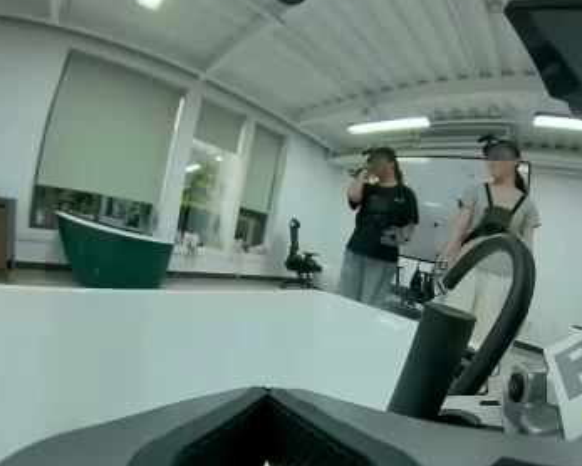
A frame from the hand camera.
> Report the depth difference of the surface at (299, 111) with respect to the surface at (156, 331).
11.3 feet
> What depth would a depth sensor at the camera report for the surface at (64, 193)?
7.2 feet
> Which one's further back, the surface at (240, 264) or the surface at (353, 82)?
the surface at (240, 264)
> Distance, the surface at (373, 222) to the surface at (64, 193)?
10.2 feet
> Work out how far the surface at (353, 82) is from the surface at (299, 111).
3.8 feet
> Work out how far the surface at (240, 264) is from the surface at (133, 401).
11.5 feet
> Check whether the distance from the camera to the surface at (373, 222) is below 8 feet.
yes
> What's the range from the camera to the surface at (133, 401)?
1.4 feet
